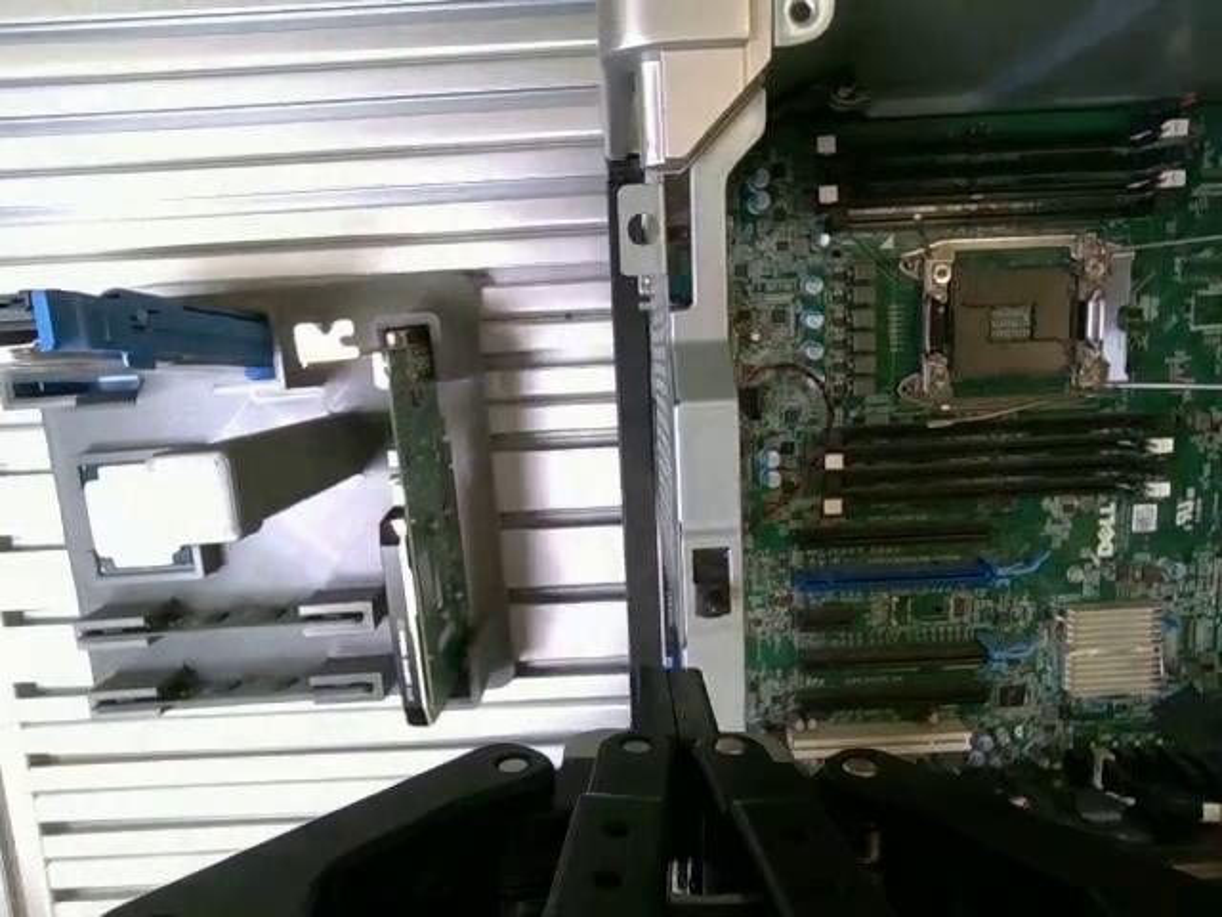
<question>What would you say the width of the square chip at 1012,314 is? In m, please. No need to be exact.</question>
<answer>0.05 meters, roughly.</answer>
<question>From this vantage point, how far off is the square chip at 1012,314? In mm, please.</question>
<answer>Close to 341 millimeters.</answer>
